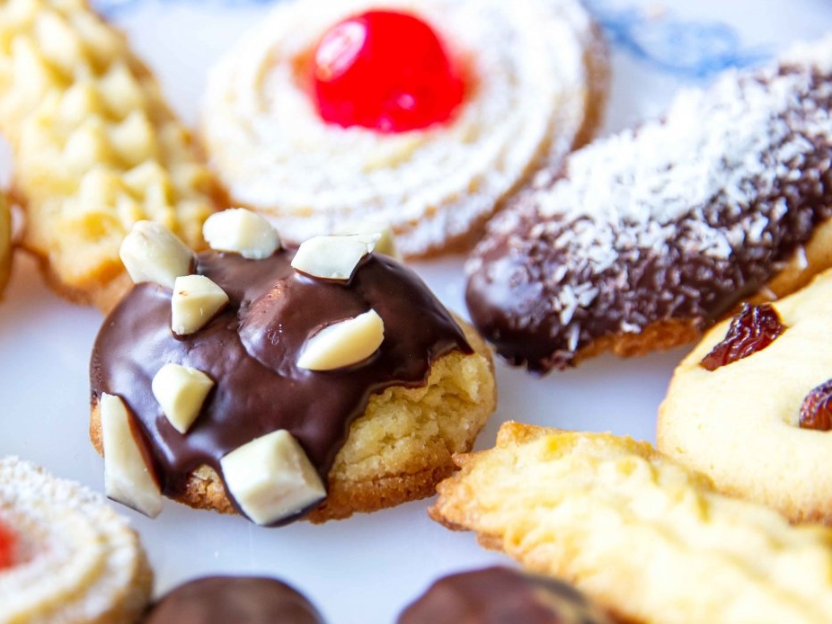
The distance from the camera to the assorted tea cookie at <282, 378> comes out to 16.9 centimetres.
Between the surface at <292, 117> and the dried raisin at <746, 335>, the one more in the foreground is the dried raisin at <746, 335>.
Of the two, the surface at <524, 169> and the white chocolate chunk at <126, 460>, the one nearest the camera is the white chocolate chunk at <126, 460>.
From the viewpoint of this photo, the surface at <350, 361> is 16.9 centimetres away.
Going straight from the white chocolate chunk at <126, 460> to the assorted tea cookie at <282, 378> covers 1.9 centimetres.
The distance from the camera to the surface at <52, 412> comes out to 19.1 centimetres.
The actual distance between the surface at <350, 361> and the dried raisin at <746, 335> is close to 4.7 centimetres.
